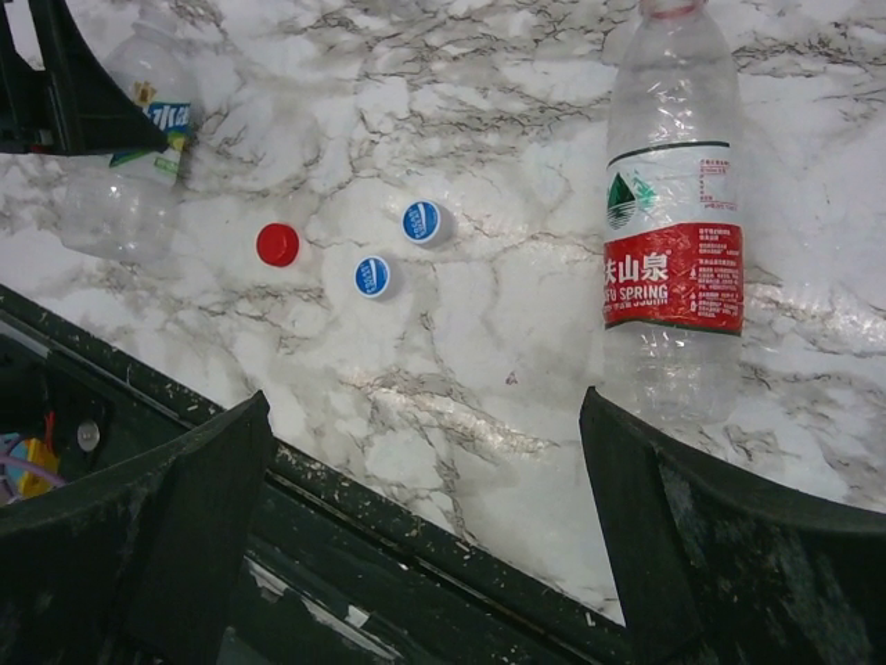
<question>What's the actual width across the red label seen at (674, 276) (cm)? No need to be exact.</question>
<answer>6 cm.</answer>
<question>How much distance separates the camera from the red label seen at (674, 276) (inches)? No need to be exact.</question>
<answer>10 in.</answer>
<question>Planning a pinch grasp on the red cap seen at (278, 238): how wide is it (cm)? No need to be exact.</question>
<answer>3 cm.</answer>
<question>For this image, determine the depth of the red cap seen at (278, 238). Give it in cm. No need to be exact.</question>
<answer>40 cm.</answer>
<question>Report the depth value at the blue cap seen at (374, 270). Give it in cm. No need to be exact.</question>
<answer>36 cm.</answer>
